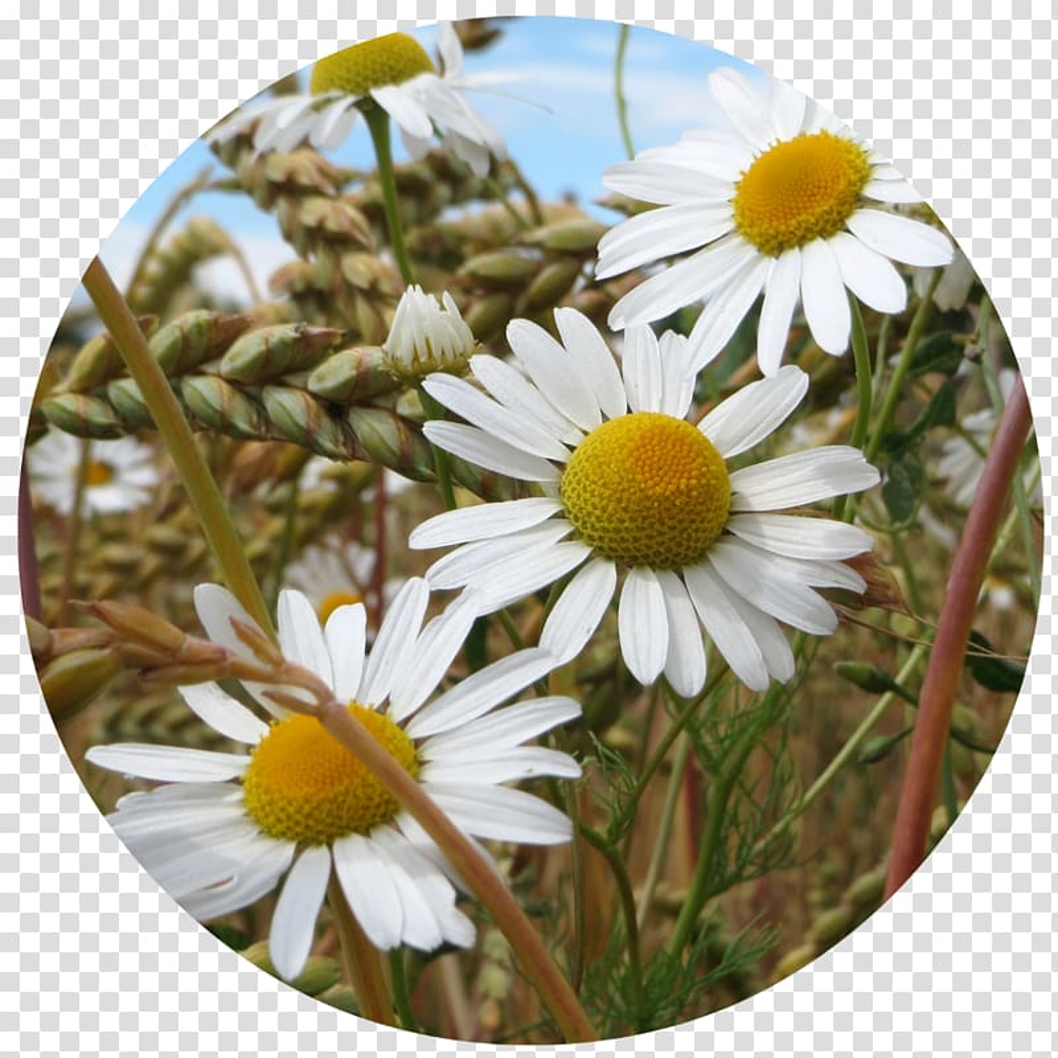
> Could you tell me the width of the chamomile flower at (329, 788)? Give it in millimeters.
Just about 23 millimeters.
